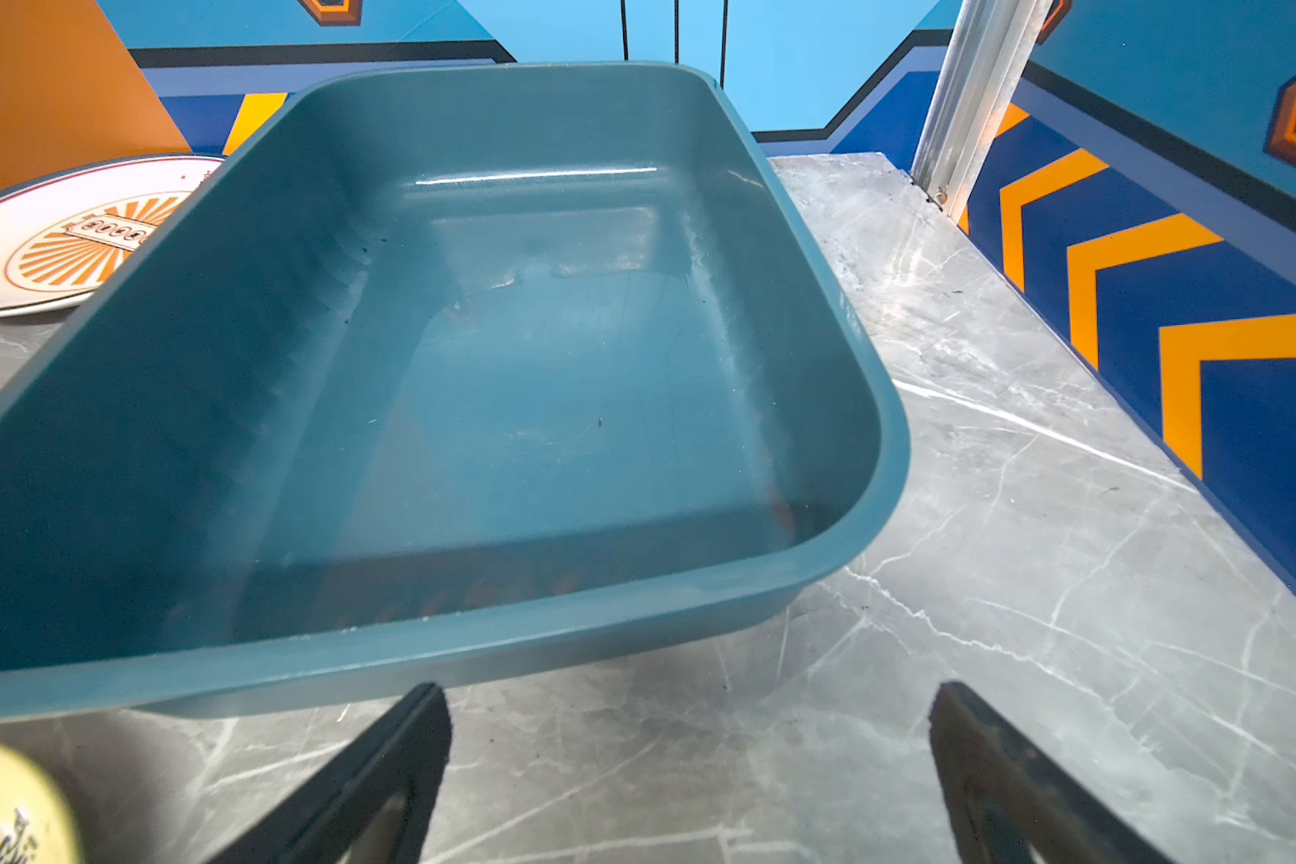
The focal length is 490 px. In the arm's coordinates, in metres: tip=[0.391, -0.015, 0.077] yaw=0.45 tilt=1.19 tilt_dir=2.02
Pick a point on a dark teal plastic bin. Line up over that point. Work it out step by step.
Dark teal plastic bin: pixel (466, 410)
Spot straight below the gripper: (680, 773)
Error right in the picture ≈ -0.097 m
Error up in the picture ≈ 0.129 m
Picture right, in the arm's axes = (cos(yaw), sin(yaw)) = (cos(0.45), sin(0.45)) = (0.900, 0.435)
Picture up, in the arm's axes = (-sin(yaw), cos(yaw)) = (-0.435, 0.900)
Move = error right * picture right + error up * picture up = -0.097 * (0.900, 0.435) + 0.129 * (-0.435, 0.900) = (-0.143, 0.074) m
Goal = tip + move = (0.391, -0.015) + (-0.143, 0.074) = (0.248, 0.059) m
Distance to move = sqrt((-0.143)^2 + 0.074^2) = 0.161 m
Lined up before moving (within 0.02 m)? 0.161 >= 0.02, so no
